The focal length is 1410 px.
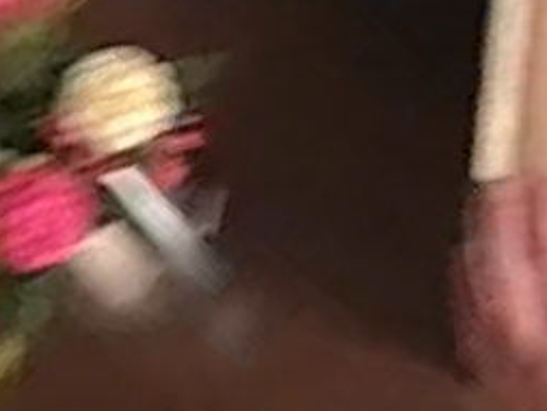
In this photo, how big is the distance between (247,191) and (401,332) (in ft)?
0.485

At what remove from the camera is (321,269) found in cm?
100.5

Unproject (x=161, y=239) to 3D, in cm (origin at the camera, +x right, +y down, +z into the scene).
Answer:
(-6.7, 2.0, 86.2)

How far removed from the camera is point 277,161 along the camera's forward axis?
98.4 centimetres

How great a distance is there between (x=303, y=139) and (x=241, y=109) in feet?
0.157

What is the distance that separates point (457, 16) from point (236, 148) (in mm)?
189

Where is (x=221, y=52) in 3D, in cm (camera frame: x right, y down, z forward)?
(-3.5, -10.4, 96.2)

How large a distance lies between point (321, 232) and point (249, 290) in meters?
0.065

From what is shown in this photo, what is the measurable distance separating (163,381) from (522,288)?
16.28 inches

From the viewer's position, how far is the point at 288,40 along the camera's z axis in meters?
0.944

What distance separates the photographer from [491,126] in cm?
69.2

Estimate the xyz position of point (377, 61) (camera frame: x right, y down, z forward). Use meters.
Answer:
(0.069, -0.096, 0.932)

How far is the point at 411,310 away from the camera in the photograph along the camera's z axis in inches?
39.24

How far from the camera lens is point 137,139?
27.36 inches

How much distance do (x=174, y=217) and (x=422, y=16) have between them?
0.677ft

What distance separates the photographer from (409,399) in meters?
1.009

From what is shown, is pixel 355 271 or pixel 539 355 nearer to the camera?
pixel 539 355

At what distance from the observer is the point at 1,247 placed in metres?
0.654

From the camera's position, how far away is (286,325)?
1.009 metres
